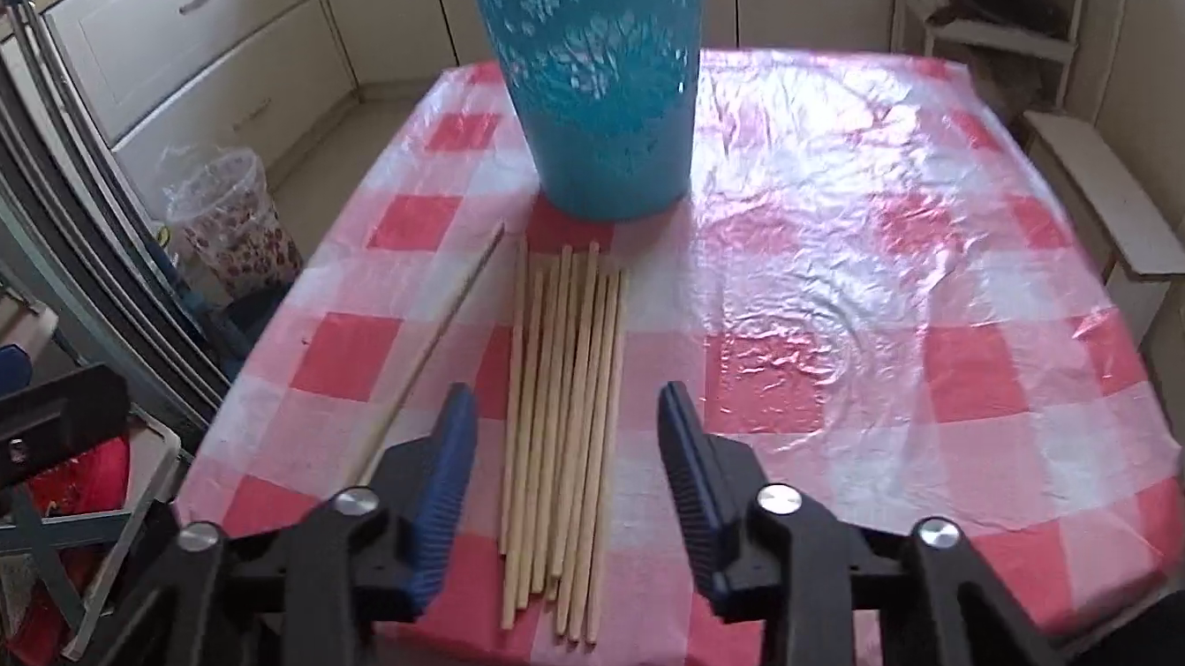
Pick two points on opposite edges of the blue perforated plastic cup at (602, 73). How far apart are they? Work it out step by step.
Real size: about 10.7 cm
Opposite edges: (503, 73), (698, 73)
Size in the image = 698 - 503 = 195 px
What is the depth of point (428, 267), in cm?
33.0
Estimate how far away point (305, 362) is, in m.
0.284
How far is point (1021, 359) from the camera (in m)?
0.203
